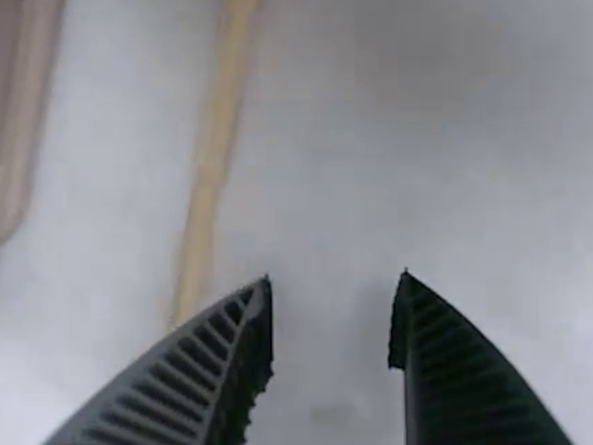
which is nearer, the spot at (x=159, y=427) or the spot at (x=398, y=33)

the spot at (x=159, y=427)

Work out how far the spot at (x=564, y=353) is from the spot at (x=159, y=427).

10.1 cm

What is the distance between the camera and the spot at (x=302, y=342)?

15.9 cm

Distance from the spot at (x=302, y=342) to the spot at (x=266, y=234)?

3.1 cm

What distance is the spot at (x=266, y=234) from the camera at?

14.7 cm

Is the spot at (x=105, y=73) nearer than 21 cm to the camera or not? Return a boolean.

true

